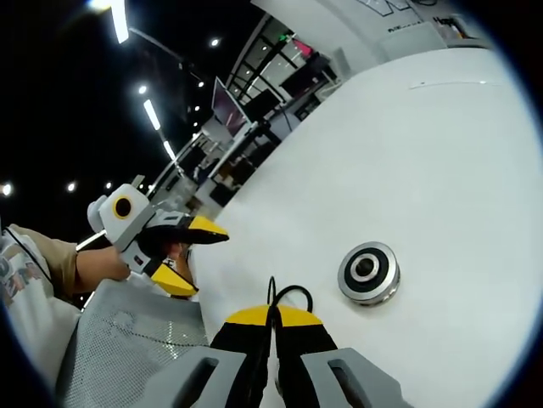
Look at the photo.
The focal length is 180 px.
1. Checking: how far is the spot at <337, 117> from my camera right now?
39 cm.
2. Checking: how far is the spot at <294, 212> from my camera right now?
24 cm.
3. Checking: how far is the spot at <310, 78> from my camera right now?
179 cm.
